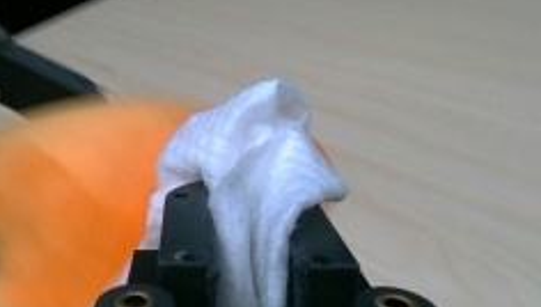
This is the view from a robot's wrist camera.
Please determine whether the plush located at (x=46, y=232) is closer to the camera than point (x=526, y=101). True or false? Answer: True.
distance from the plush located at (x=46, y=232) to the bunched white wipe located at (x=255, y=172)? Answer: About 4.5 cm.
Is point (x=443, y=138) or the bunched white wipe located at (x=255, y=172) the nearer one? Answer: The bunched white wipe located at (x=255, y=172).
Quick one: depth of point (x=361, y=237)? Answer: About 23.3 cm.
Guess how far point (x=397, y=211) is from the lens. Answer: About 24.4 cm.
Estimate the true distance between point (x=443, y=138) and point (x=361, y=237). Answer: About 8.8 cm.
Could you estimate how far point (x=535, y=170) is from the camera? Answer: About 26.2 cm.
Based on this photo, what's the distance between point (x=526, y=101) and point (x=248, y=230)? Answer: About 27.2 cm.
